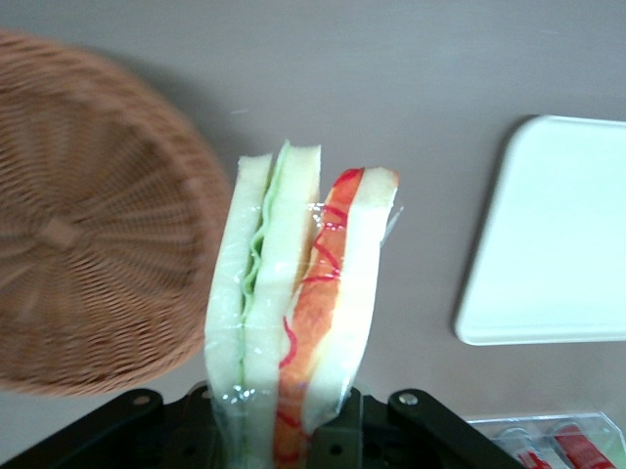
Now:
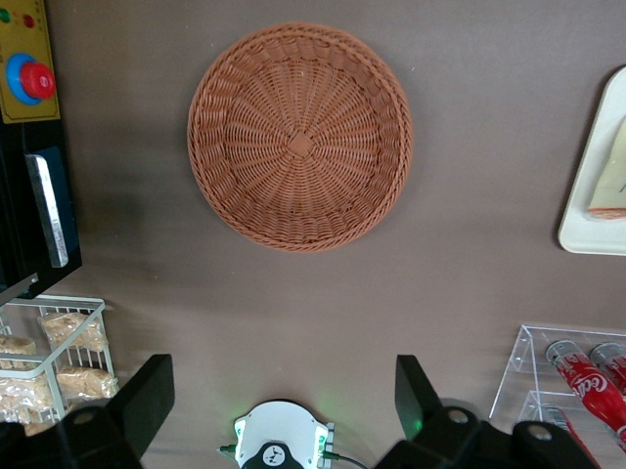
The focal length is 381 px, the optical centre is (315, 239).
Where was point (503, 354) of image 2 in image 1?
hidden
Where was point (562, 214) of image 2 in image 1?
[460, 299]
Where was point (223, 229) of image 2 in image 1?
out of view
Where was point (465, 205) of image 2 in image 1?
hidden
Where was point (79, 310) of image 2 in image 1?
out of view
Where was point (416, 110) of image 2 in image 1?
hidden
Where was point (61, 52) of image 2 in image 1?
out of view
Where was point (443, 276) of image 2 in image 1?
hidden
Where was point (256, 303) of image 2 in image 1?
hidden
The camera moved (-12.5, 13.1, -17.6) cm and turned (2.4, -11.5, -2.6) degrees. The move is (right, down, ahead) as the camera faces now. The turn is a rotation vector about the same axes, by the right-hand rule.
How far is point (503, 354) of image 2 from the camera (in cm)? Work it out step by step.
In image 1: hidden, so can't triangulate
Estimated depth ≈ 66.6 cm
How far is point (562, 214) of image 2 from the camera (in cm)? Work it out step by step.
In image 1: (460, 299)
Lens distortion: small
Without the rotation = (460, 299) rotated by (-2.4, 11.5, 2.6) degrees = (554, 332)
Shift in y = 332 - 214 = 118 px
Pixels from centre = 332 - 239 = 93 px
Depth = (focal length · move down - pixels from centre · move ahead) / shift = (381 · 13.1 - 93 · (-17.6)) / 118 = (4991.1 - (-1636.8)) / 118 = 6627.9 / 118 = 56.2 cm
